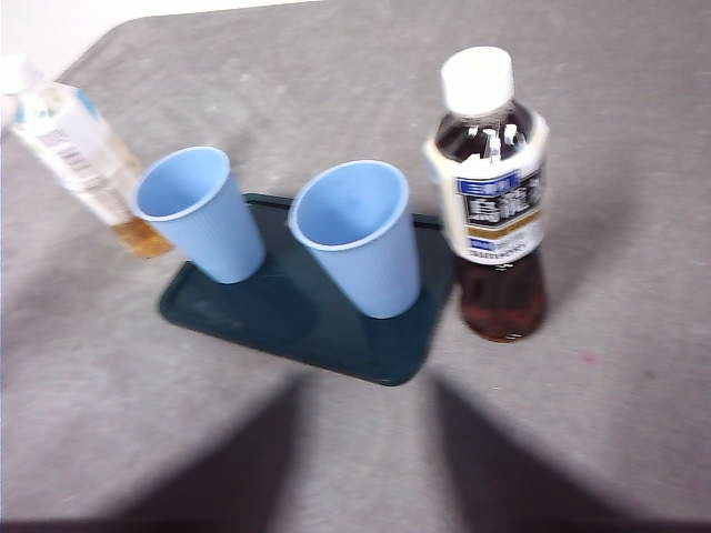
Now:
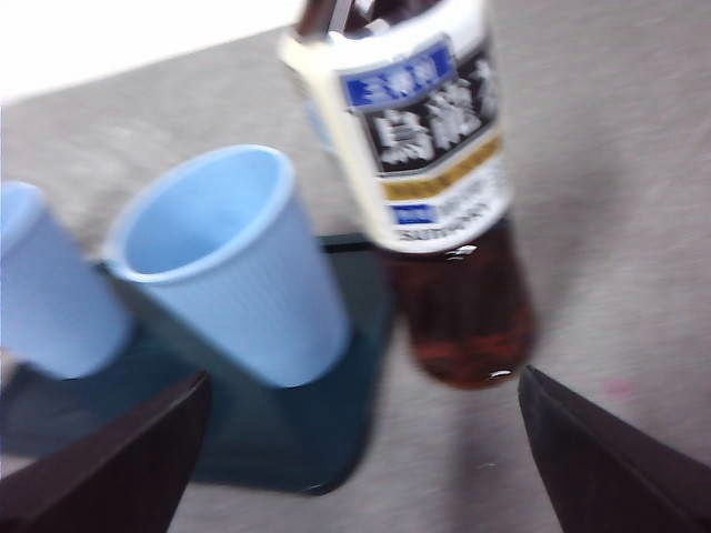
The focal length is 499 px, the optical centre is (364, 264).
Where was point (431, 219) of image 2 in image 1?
[490, 249]
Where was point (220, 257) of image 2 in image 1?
[361, 243]
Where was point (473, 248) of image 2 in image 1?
[512, 265]
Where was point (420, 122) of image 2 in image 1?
[495, 205]
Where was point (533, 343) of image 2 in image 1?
[542, 319]
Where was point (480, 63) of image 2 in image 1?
[533, 180]
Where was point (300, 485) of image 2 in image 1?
[379, 378]
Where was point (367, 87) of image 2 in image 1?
[470, 187]
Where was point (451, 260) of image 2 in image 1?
[497, 270]
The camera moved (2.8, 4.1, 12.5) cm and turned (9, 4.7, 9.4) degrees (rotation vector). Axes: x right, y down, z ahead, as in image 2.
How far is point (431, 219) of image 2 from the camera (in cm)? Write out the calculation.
Match in image 1: (490, 249)
Lens distortion: small
With the camera's turn undone = (490, 249) rotated by (-9, -4.7, -9.4) degrees = (450, 310)
Shift in y = 310 - 219 = 91 px
Pixels from centre = 310 - 264 = 46 px
Depth = (focal length * move down - pixels from centre * move ahead) / shift = (499 * 4.1 - 46 * 12.5) / 91 = (2045.9 - 575) / 91 = 1470.9 / 91 = 16.2 cm
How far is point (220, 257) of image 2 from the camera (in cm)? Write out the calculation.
Match in image 1: (361, 243)
Lens distortion: small
With the camera's turn undone = (361, 243) rotated by (-9, -4.7, -9.4) degrees = (323, 326)
Shift in x = 323 - 220 = 103 px
Pixels from centre = 323 - 364 = -41 px
Depth = (focal length * move right - pixels from centre * move ahead) / shift = (499 * 2.8 - (-41) * 12.5) / 103 = (1397.2 - (-512.5)) / 103 = 1909.7 / 103 = 18.5 cm
